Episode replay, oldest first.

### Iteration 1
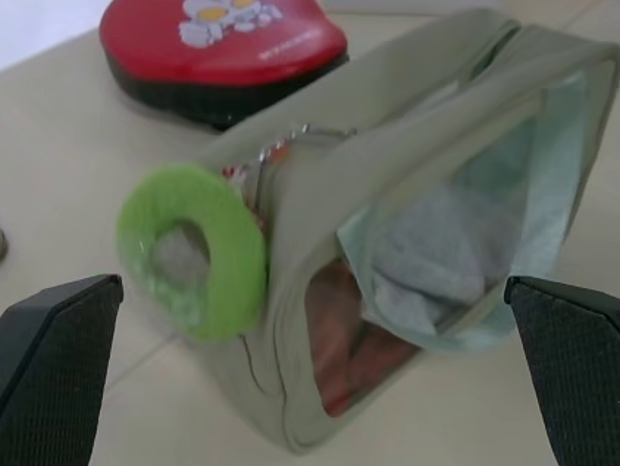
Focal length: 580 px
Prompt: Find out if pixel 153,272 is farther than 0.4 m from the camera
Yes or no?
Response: no


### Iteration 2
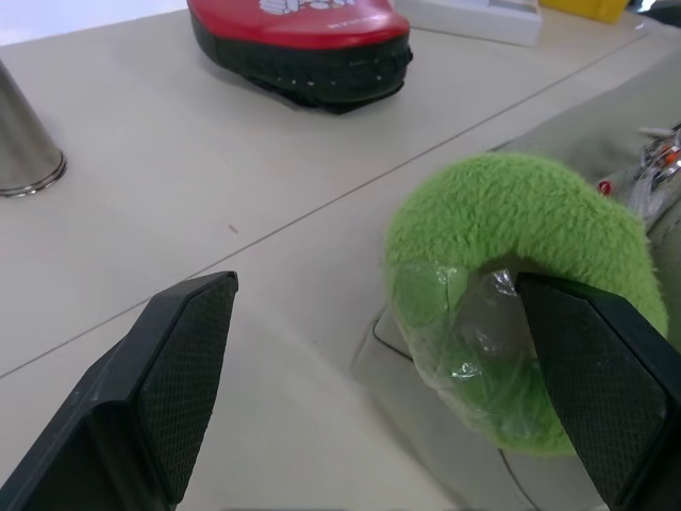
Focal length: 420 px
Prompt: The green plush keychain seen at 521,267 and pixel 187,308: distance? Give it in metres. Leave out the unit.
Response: 0.074

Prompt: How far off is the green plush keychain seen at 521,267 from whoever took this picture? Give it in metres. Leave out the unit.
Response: 0.098

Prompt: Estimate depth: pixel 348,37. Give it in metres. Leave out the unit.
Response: 0.340

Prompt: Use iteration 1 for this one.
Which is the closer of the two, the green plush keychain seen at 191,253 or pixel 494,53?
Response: green plush keychain seen at 191,253

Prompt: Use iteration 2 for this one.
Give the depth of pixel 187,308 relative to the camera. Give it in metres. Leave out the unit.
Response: 0.074

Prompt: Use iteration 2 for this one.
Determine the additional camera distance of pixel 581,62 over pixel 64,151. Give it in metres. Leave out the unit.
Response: 0.187

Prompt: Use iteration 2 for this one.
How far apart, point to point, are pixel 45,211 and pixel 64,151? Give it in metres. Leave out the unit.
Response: 0.070

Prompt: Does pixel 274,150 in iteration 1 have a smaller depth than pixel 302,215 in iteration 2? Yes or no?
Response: yes

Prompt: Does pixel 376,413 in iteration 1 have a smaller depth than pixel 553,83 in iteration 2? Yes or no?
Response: yes

